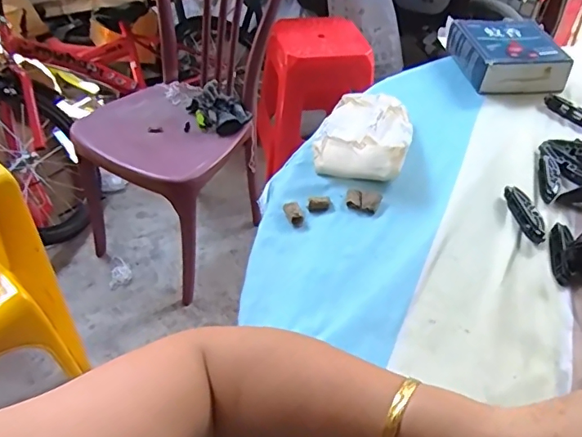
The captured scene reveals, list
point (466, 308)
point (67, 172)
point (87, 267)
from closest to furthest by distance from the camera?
point (466, 308), point (87, 267), point (67, 172)

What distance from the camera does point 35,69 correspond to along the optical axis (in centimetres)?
183.8

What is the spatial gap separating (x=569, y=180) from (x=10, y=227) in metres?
0.962

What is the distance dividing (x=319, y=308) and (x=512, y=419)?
210 mm

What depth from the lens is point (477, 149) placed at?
62.9 centimetres

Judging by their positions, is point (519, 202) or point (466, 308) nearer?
point (466, 308)

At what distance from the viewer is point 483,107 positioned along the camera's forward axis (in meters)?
0.709

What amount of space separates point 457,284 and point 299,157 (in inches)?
9.84

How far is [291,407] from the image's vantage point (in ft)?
1.046

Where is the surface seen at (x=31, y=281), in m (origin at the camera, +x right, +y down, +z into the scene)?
(-0.520, 0.126, 1.053)

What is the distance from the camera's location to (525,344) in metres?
0.426

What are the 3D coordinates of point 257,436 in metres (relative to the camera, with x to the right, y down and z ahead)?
(-0.023, 0.148, 0.346)

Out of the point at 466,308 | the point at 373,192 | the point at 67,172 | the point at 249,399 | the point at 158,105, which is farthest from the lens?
the point at 67,172

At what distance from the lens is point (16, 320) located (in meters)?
1.012

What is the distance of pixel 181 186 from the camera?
1216 millimetres

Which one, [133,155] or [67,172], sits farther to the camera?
[67,172]

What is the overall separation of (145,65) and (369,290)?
2.073 m

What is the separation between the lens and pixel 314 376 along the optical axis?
319 mm

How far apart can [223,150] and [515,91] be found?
0.765 metres

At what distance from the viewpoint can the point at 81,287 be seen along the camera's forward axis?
155.2 cm

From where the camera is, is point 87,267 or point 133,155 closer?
point 133,155

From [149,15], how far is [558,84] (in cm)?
172.0

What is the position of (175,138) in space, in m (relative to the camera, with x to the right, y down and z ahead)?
(-0.310, -0.215, 1.384)
